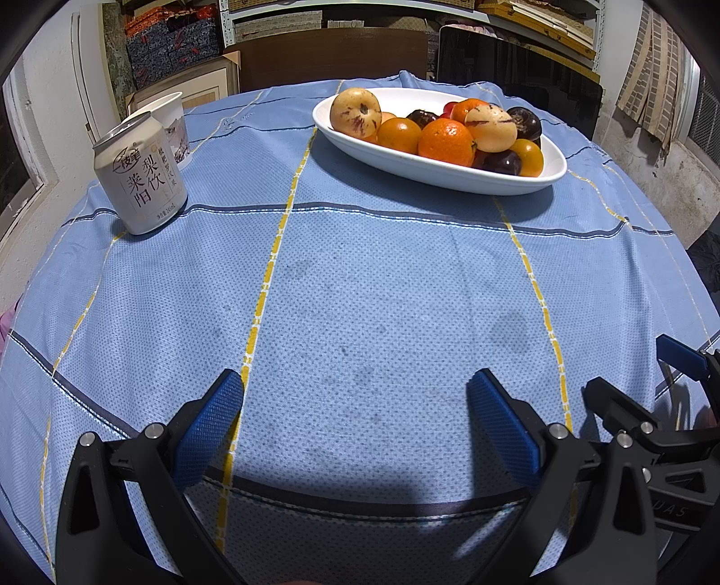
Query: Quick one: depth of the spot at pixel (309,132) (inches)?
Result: 10.5 in or so.
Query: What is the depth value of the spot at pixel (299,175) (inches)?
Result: Estimated at 8.0 in.
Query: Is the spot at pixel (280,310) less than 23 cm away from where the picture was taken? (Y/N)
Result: Y.
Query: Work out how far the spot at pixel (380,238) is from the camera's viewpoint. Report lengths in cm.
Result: That's 16.2 cm.
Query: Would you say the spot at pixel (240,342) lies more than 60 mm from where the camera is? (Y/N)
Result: Y.
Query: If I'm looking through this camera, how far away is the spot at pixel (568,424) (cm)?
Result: 9.5 cm from the camera.
